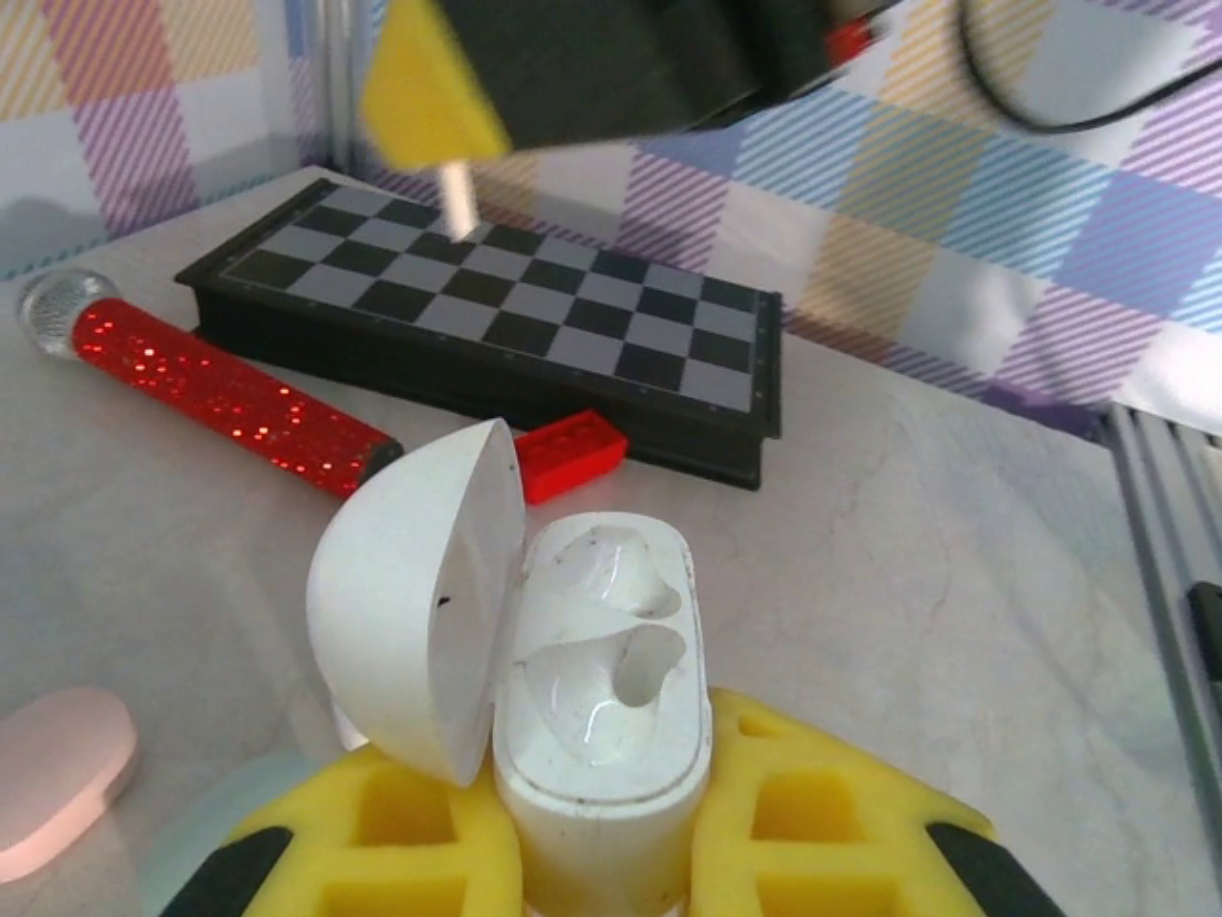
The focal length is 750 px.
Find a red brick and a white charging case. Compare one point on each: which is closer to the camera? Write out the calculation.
Red brick: pixel (568, 455), depth: about 40.0 cm
White charging case: pixel (602, 717), depth: about 6.9 cm
Comparison: 6.9 < 40.0
Closer to the camera: white charging case
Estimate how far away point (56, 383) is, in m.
0.405
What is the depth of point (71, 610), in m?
0.304
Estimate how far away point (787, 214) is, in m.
0.628
